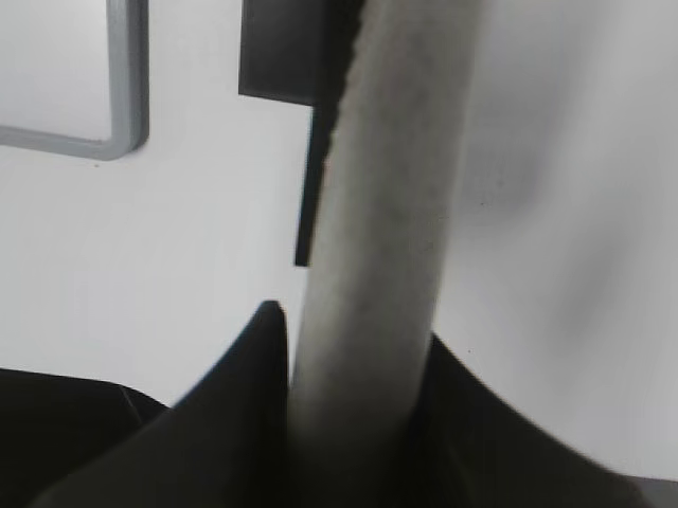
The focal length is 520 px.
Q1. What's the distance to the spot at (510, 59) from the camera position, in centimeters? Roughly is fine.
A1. Estimated at 19 cm.

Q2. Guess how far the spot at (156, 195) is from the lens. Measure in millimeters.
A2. It's 218 mm away.

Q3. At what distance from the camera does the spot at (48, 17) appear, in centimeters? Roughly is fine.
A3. Around 18 cm.

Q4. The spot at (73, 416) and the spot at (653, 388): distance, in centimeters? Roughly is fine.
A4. ~31 cm

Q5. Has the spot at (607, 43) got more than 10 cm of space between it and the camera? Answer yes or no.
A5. yes

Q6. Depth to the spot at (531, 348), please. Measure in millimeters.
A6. It's 262 mm away.

